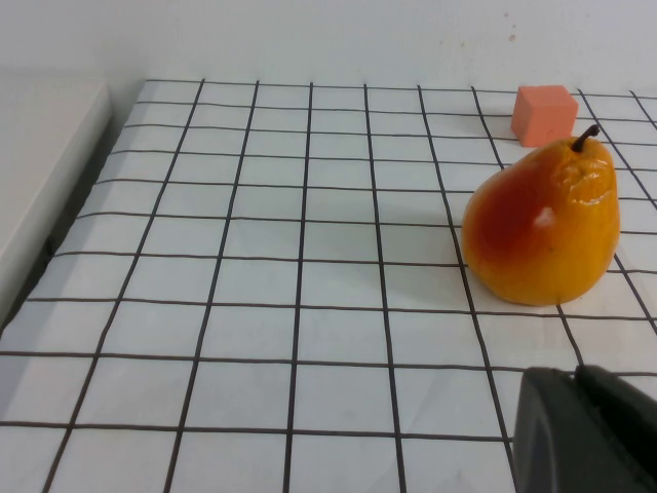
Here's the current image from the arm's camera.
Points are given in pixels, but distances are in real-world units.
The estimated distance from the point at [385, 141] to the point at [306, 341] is 26.3 cm.
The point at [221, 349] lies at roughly 38.2 cm from the camera.
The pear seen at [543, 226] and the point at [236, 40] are 40.1 cm apart.
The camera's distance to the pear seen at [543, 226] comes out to 36.5 cm.
